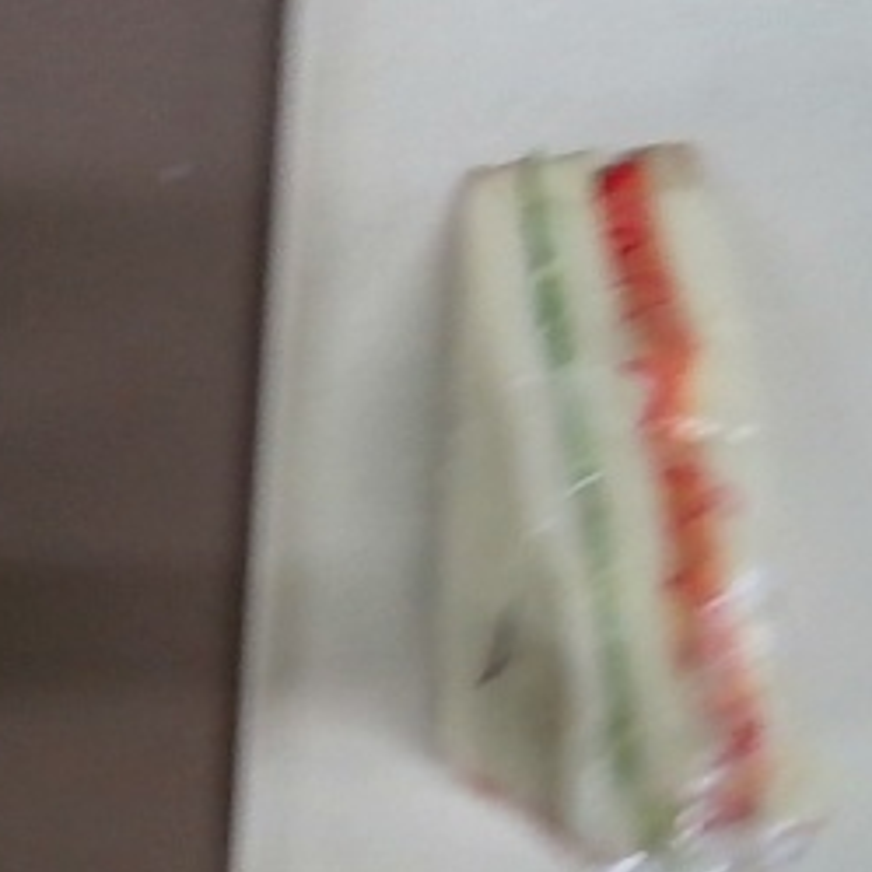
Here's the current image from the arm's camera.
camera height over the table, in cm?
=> Around 30.2 cm
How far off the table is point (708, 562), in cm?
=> Around 5.3 cm
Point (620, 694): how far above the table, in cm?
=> Around 6.4 cm
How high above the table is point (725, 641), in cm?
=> Around 6.1 cm
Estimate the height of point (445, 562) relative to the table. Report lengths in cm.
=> Around 0.0 cm
